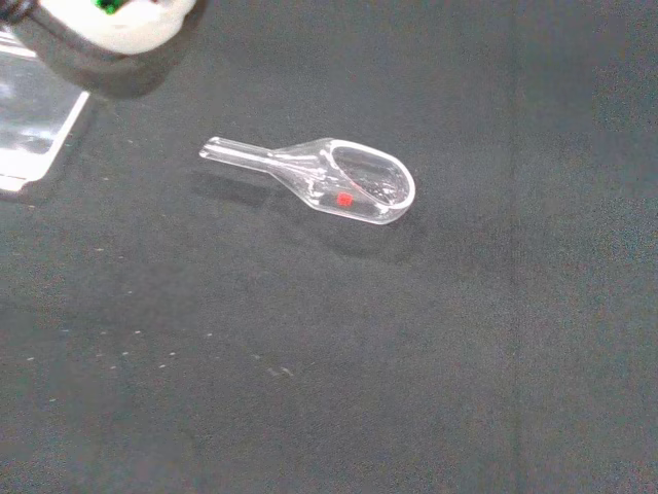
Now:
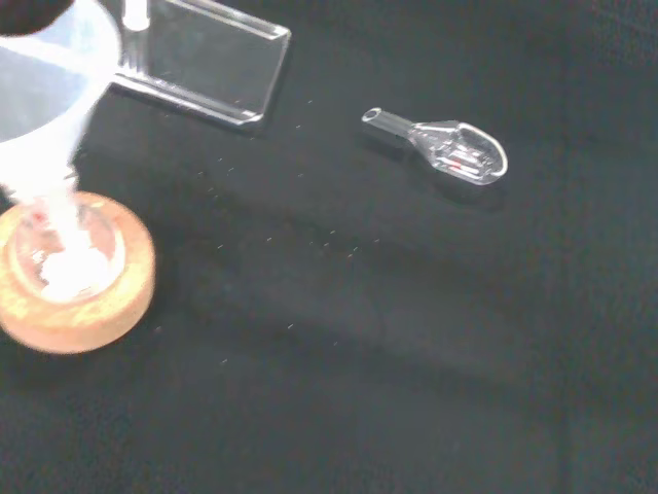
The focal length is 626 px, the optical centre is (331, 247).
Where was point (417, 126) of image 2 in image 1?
[278, 152]
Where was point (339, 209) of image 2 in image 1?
[154, 292]
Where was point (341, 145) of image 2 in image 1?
[170, 196]
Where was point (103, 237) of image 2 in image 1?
out of view
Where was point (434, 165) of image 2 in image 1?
[309, 204]
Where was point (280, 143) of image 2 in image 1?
[72, 207]
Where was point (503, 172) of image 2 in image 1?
[410, 201]
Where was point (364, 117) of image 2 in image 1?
[202, 152]
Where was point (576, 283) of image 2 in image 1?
[536, 355]
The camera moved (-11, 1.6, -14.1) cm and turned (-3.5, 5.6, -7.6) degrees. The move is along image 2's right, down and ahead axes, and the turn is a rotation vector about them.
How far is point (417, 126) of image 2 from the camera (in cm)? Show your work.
In image 1: (278, 152)
Lens distortion: small
With the camera's turn undone = (278, 152) rotated by (3.5, -5.6, 7.6) degrees = (231, 101)
Parallax in x = 231 − 417 = -186 px
Pixels from centre = 231 − 331 = -100 px
Depth = (focal length × move right − pixels from centre × move ahead) / parallax = (626 × (-11) − (-100) × (-14.1)) / (-186) = (-6886 − 1410) / (-186) = -8296 / (-186) = 44.6 cm
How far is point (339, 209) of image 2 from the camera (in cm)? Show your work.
In image 1: (154, 292)
Lens distortion: small
With the camera's turn undone = (154, 292) rotated by (3.5, -5.6, 7.6) degrees = (84, 226)
Parallax in x = 84 − 339 = -255 px
Pixels from centre = 84 − 331 = -247 px
Depth = (focal length × move right − pixels from centre × move ahead) / parallax = (626 × (-11) − (-247) × (-14.1)) / (-255) = (-6886 − 3482.7) / (-255) = -10368.7 / (-255) = 40.7 cm
